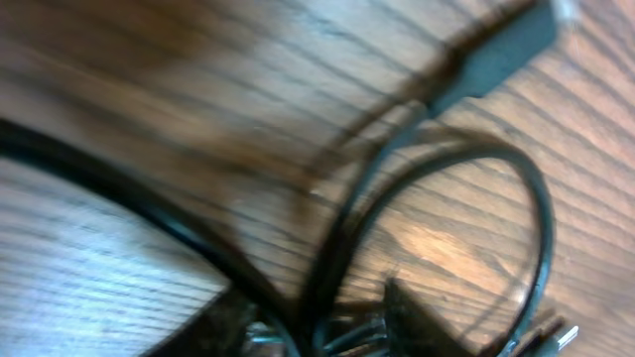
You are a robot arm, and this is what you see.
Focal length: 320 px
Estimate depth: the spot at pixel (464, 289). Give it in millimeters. The spot at pixel (464, 289) appears at a camera distance of 134 millimeters.
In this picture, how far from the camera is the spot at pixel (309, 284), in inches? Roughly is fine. The range from the camera to the spot at pixel (309, 284) is 4 inches.
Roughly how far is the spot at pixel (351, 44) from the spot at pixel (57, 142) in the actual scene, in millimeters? The distance from the spot at pixel (351, 44) to the spot at pixel (57, 142) is 61 millimeters.
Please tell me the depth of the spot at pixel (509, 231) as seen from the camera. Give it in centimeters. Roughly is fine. The range from the camera to the spot at pixel (509, 231) is 12 centimeters.
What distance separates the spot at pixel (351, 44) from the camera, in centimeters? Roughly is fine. Seen from the camera, the spot at pixel (351, 44) lies at a depth of 7 centimeters.
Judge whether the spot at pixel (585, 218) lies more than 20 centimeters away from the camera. no
